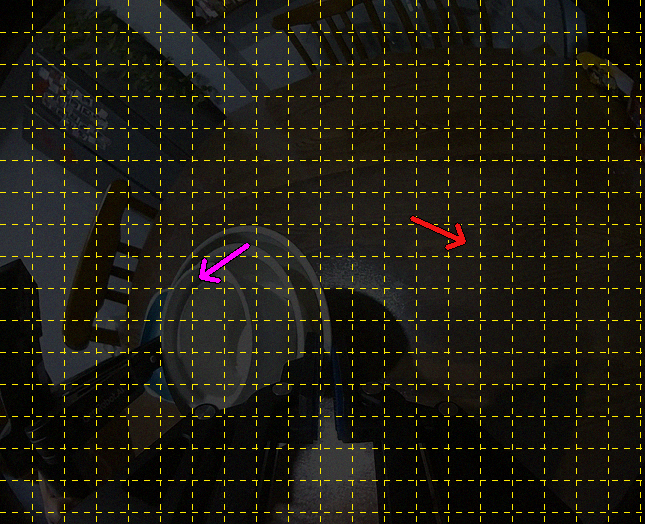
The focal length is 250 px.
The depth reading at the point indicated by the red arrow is 17 centimetres.
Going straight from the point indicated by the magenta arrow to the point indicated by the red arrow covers 19 centimetres.
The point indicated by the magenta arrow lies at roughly 14 centimetres from the camera.
